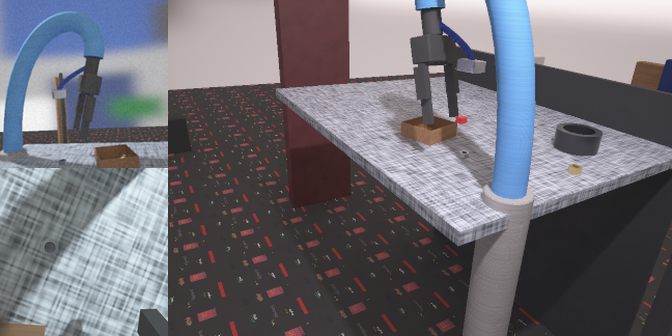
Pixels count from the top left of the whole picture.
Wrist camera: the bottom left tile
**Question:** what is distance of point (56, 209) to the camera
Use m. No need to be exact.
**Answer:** 0.18

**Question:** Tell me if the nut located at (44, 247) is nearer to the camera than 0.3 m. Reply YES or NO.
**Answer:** YES.

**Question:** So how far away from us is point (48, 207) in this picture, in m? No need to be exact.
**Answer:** 0.18

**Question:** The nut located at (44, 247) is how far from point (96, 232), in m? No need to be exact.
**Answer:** 0.07

